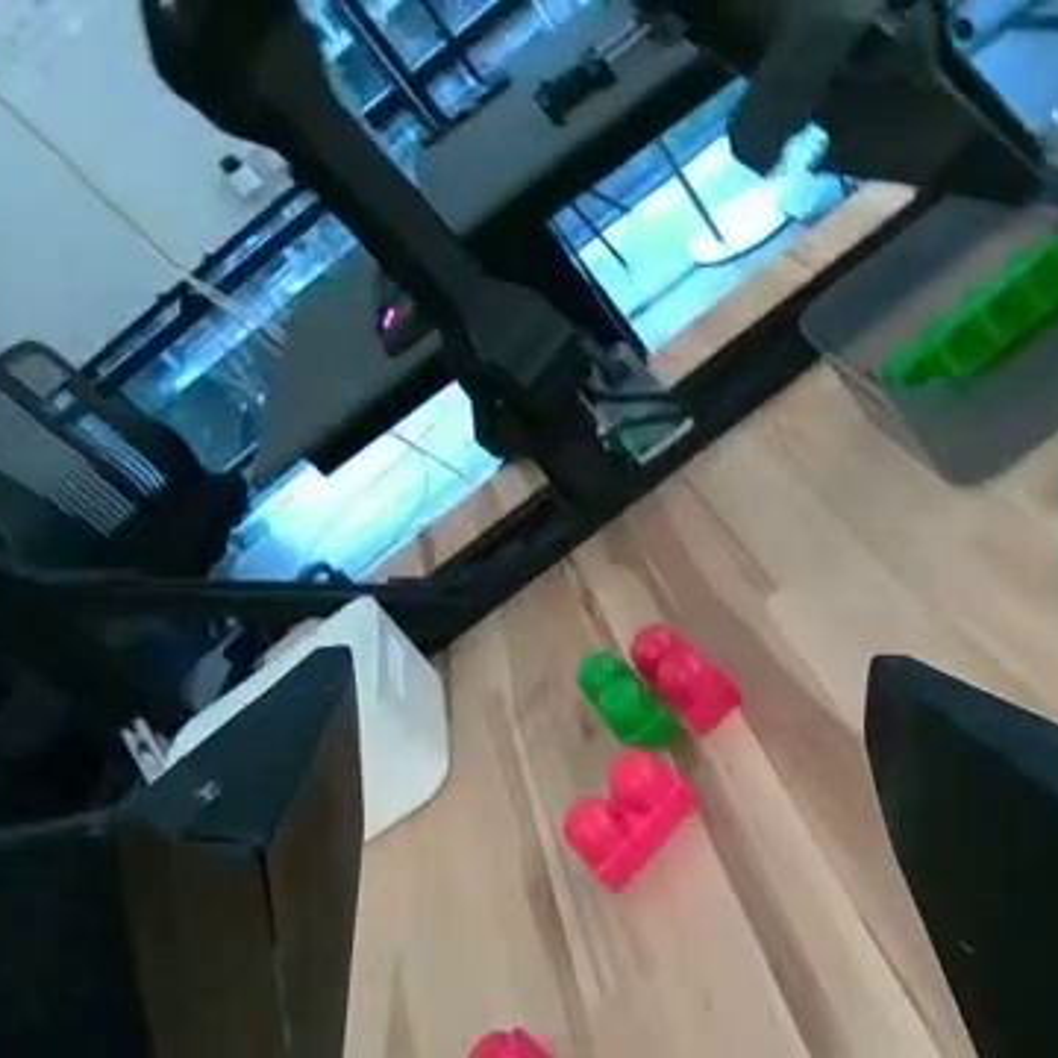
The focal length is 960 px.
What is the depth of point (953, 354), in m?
0.52
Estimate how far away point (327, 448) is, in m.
1.07
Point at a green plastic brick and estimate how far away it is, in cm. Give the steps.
Location: (1024, 298)
Endpoints: (965, 299), (1009, 354)
Size in pixels = √((1009 − 965)² + (354 − 299)²) = 70 px
Actual size ≈ 3.8 cm
Depth = focal length × actual size ÷ size in pixels = 960 × 3.8 ÷ 70 = 52.1 cm
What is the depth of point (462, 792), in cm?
59.4
